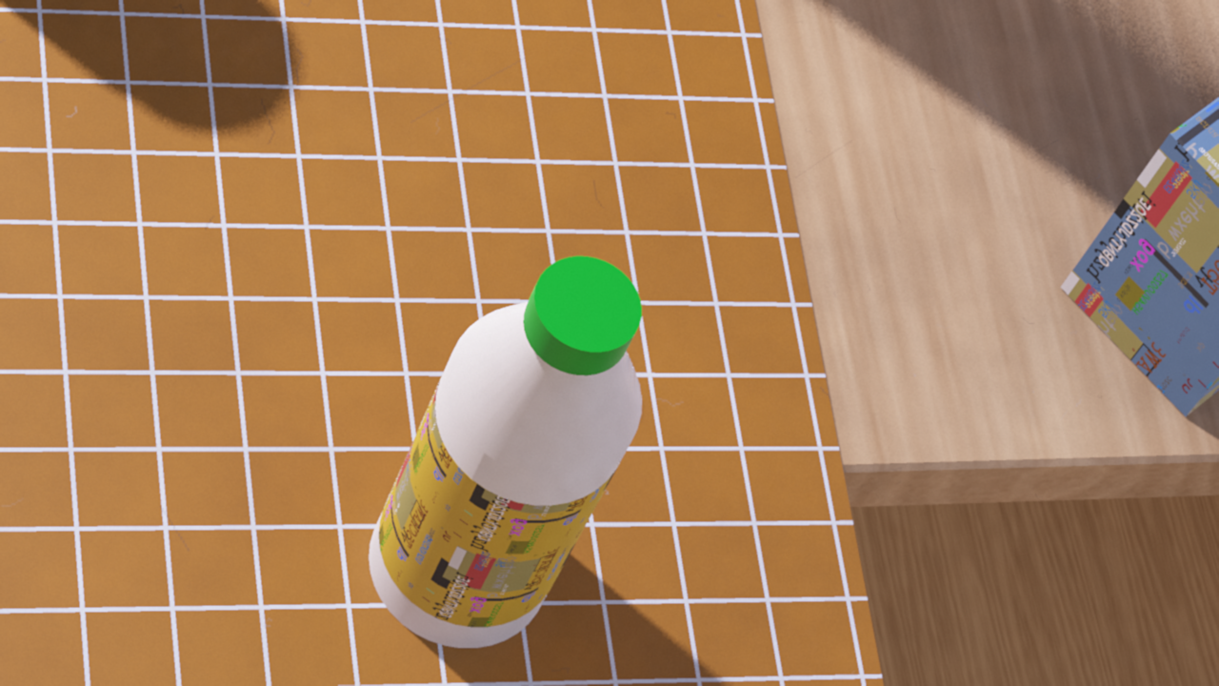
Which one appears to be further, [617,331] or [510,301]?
[510,301]

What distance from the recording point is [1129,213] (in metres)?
1.151

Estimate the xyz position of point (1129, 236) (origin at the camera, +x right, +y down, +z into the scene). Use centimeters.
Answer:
(17.0, -3.5, 115.7)

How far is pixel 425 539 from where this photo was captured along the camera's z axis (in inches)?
40.50

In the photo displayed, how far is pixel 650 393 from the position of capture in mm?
1133

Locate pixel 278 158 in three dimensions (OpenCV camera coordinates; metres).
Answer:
(-0.107, -0.060, 1.141)

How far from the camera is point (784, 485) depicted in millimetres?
1129

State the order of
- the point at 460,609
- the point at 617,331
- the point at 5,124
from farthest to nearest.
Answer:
the point at 5,124
the point at 460,609
the point at 617,331

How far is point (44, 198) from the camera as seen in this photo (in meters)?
1.111

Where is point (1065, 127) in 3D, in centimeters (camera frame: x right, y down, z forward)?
(15.9, -7.5, 123.3)

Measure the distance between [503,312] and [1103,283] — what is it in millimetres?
274

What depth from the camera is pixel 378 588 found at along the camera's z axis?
3.513ft

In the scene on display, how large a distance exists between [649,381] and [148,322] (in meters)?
0.162

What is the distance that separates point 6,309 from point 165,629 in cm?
11.7

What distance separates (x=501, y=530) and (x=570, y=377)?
66mm

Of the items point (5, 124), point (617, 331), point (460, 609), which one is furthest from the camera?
point (5, 124)

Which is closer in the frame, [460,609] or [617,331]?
[617,331]

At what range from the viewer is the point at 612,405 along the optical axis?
97.4cm

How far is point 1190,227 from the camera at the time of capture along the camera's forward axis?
1.132 meters

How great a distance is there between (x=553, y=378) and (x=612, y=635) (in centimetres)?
15.0

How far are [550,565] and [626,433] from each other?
6.7cm

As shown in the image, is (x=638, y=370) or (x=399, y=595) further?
(x=638, y=370)

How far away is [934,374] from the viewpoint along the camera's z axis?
1.166 metres
